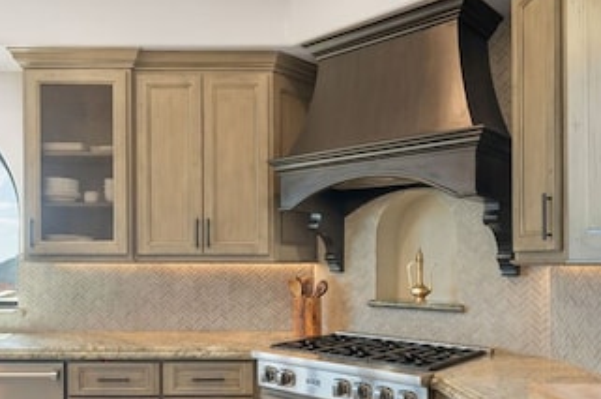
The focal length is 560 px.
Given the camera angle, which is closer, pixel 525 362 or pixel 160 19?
pixel 525 362

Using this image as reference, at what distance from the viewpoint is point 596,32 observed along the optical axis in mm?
2117

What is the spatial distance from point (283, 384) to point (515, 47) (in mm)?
1802

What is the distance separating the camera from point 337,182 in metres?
2.86

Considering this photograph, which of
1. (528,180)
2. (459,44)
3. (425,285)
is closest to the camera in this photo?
(528,180)

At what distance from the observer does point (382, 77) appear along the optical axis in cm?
285

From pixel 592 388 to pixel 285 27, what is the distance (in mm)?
2422

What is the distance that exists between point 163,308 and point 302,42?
5.93 feet

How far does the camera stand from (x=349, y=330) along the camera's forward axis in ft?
10.9

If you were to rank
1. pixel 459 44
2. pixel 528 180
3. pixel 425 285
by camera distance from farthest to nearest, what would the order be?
1. pixel 425 285
2. pixel 459 44
3. pixel 528 180

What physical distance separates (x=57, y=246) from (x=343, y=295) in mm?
1721

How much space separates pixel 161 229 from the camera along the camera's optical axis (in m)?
3.20

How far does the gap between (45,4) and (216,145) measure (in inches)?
49.5

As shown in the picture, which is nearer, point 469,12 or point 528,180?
point 528,180

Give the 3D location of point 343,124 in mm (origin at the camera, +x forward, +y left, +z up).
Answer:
(2925, -212, 369)

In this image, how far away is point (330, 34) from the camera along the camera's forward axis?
3084 mm

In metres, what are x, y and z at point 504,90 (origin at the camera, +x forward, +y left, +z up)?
(2.76, -0.95, 0.50)

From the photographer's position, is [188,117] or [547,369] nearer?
[547,369]

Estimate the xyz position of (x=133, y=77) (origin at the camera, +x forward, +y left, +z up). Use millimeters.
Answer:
(3297, 979, 696)

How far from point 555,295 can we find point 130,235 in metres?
2.23

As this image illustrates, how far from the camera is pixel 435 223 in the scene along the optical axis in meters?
3.14

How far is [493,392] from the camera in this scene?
192 centimetres

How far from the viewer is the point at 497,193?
243cm
